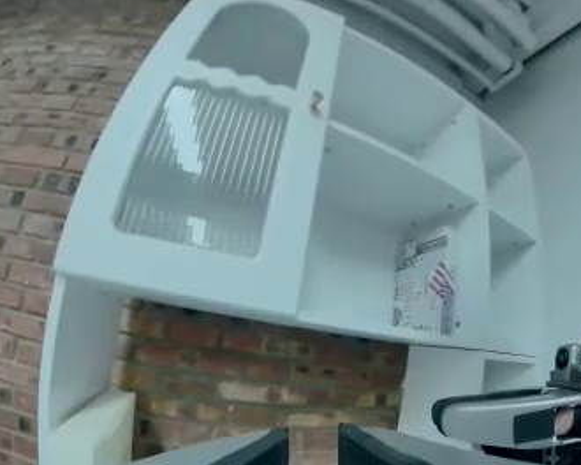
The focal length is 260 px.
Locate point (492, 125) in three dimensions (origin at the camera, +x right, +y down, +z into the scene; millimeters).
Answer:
(566, -335, 662)

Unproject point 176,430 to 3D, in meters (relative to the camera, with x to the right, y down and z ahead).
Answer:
(-0.264, 0.427, 0.465)

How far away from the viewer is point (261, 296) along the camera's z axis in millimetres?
303

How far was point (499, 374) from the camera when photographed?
21.56 inches

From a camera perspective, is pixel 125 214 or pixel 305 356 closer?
pixel 125 214

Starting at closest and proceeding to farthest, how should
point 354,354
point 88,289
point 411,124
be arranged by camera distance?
point 88,289
point 354,354
point 411,124

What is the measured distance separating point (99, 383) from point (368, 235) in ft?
2.227

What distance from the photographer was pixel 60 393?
0.782ft

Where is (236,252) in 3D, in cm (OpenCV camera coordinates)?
(-6.5, 2.3, 32.1)

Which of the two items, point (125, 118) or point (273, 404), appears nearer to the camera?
point (125, 118)

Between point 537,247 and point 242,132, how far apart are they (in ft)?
2.587

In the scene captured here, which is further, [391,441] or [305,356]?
[305,356]

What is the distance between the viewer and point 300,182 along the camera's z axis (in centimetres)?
36.7

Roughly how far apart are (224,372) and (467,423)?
0.528m

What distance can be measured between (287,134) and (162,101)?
180 mm

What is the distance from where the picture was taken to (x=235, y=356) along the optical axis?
55.6 cm

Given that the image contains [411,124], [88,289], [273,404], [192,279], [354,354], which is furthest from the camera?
[411,124]

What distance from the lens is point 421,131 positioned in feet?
2.537

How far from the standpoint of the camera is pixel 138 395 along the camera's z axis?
469mm

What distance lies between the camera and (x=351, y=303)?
0.615 metres

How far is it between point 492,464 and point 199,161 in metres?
0.382

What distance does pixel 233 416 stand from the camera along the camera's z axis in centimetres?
50.9

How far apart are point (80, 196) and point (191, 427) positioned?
0.515 m
